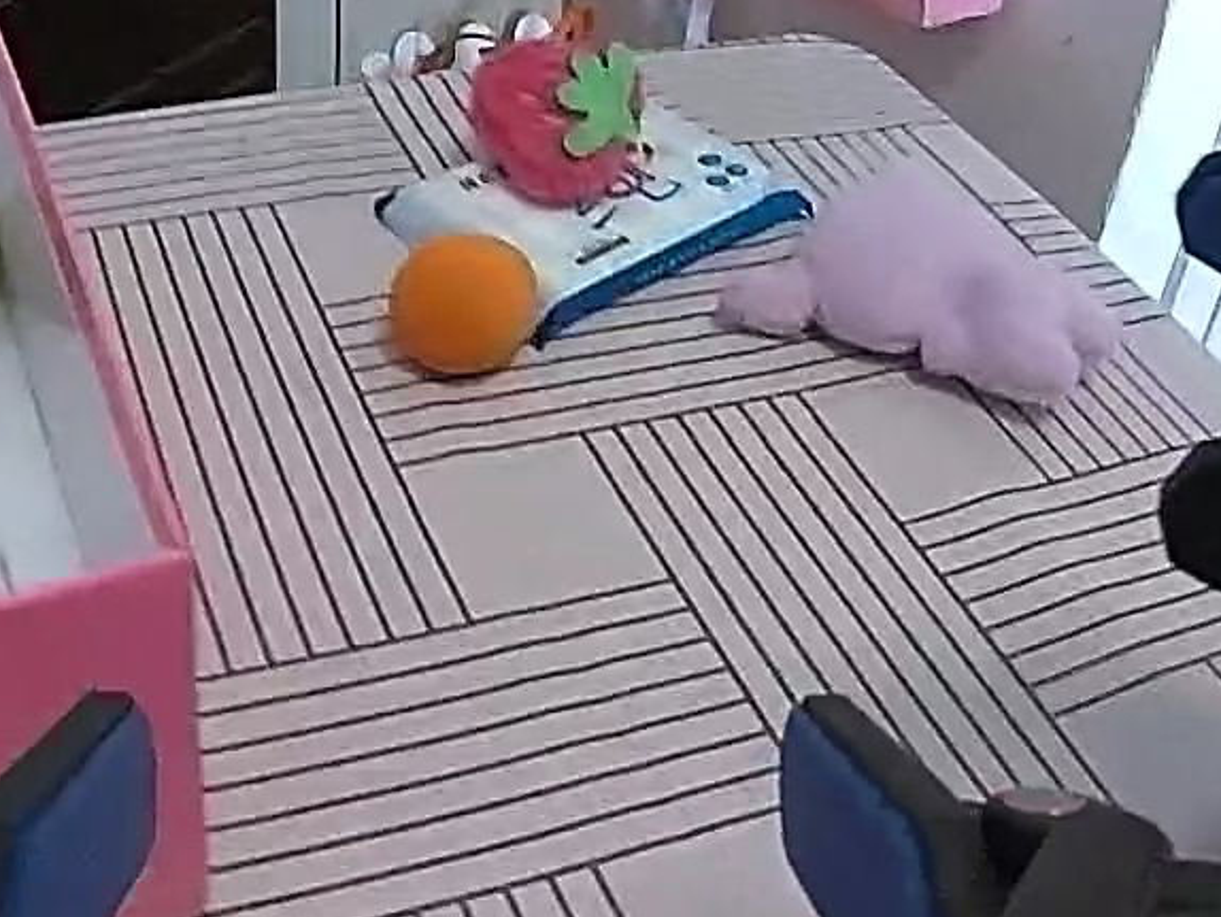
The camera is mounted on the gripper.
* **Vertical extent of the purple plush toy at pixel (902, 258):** 1.5 inches
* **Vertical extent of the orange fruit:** 1.3 inches
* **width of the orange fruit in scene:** 1.7 inches
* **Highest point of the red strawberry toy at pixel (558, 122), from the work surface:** 1.9 inches
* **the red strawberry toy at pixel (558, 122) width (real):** 2.2 inches
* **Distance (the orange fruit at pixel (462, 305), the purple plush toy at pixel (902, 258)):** 5.4 inches
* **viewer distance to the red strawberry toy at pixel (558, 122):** 20.0 inches
